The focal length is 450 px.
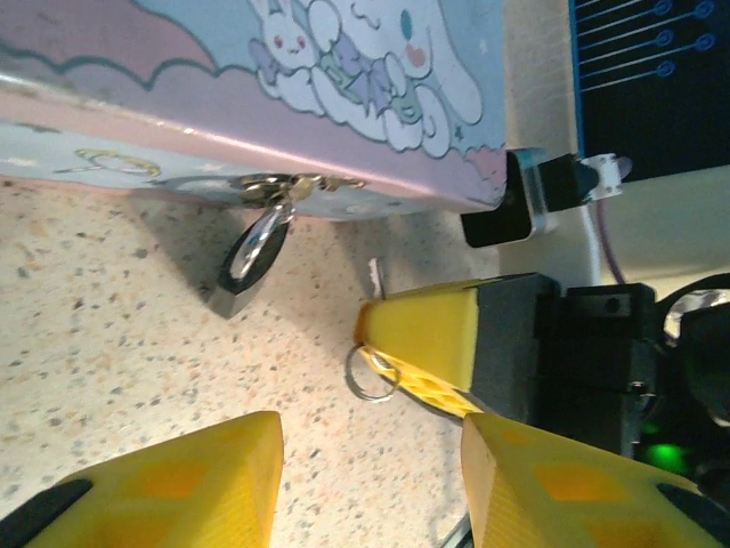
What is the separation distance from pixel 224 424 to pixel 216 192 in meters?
0.07

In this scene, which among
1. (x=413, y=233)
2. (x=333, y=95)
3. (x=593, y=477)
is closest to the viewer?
(x=593, y=477)

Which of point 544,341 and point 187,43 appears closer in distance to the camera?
point 187,43

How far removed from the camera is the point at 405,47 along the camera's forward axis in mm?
121

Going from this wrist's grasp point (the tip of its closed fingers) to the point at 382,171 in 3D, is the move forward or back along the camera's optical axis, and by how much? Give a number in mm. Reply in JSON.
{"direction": "forward", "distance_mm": 18}

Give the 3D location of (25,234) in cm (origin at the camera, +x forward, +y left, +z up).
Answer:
(11.4, 8.8, 1.0)

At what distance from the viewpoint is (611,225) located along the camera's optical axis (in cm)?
39.7

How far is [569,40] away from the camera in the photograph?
0.54 metres

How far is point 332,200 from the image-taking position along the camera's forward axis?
14.6cm

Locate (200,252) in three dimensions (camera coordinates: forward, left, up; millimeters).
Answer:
(152, 57, 7)

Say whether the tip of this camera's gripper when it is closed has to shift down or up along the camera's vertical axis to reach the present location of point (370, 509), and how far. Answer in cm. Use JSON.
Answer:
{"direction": "down", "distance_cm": 8.2}

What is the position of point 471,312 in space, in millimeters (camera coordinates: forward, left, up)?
(147, -35, -13)

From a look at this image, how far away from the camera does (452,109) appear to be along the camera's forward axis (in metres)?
0.14

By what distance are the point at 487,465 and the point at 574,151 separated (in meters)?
0.55

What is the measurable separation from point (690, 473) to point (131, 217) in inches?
10.40

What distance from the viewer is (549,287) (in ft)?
0.59

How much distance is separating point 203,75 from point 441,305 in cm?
10.2

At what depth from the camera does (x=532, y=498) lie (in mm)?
59

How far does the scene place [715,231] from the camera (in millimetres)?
340

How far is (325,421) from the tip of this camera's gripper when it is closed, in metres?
0.11

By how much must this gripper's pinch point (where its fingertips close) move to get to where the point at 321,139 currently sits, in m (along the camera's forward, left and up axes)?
(0.001, 0.011, 0.062)

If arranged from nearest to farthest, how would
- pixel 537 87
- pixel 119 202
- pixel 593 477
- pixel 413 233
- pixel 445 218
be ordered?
1. pixel 593 477
2. pixel 119 202
3. pixel 413 233
4. pixel 445 218
5. pixel 537 87

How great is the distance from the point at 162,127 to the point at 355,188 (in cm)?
6.1

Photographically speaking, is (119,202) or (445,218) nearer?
(119,202)

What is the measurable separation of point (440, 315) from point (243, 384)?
0.08m

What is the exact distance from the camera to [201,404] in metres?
0.15

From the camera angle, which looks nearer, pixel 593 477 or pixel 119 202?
pixel 593 477
